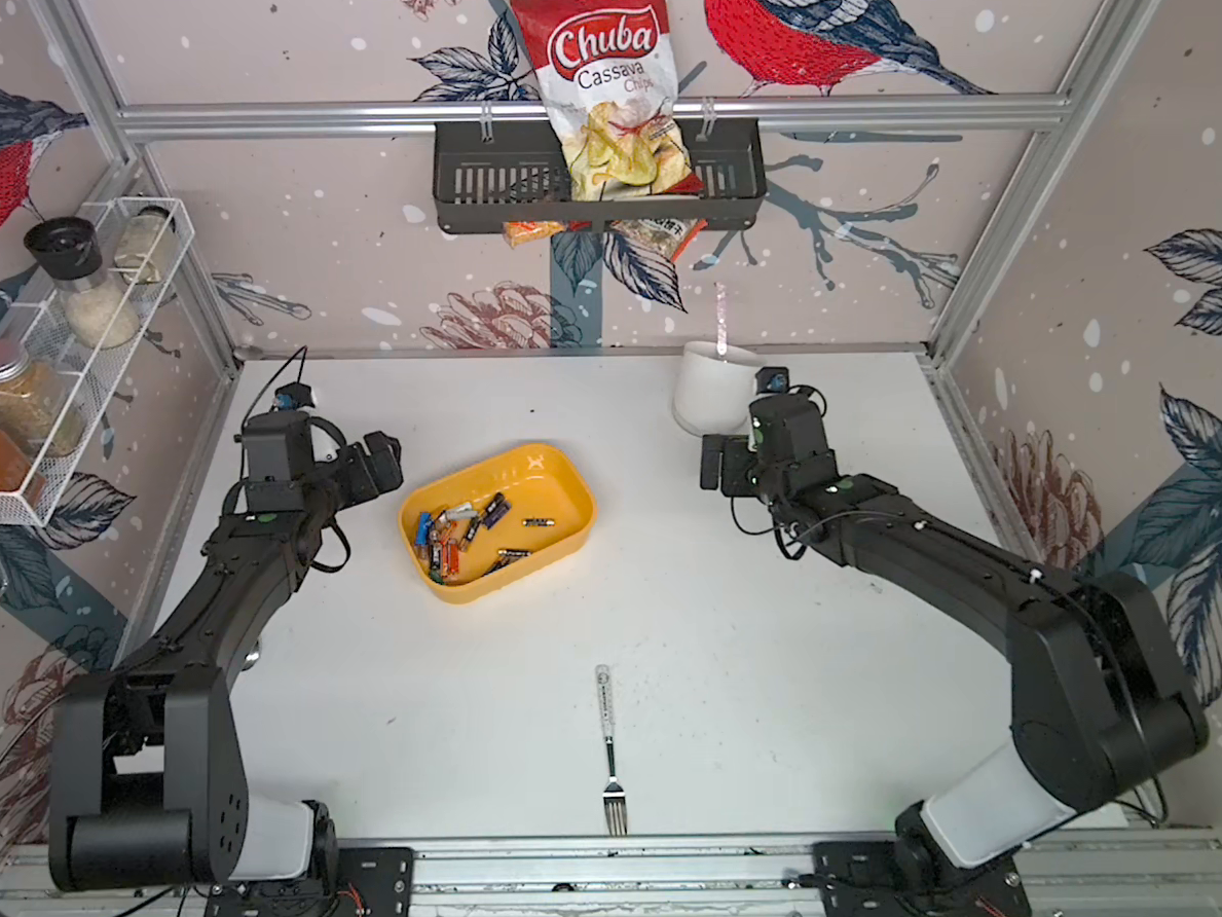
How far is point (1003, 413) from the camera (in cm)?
112.7
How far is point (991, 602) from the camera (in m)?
0.510
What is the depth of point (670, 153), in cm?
90.0
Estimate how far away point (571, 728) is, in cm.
86.2
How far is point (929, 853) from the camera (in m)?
0.658
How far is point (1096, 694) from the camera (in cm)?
45.7
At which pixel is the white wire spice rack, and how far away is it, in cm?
(28, 397), 65.6 cm
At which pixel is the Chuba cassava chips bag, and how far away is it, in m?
(601, 50), 0.833 m
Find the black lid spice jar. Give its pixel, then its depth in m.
(101, 313), 0.782 m
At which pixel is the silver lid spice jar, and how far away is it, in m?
(21, 395), 0.651 m
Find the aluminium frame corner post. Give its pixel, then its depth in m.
(113, 98), 0.921 m
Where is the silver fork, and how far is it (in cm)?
(615, 802), 80.1 cm
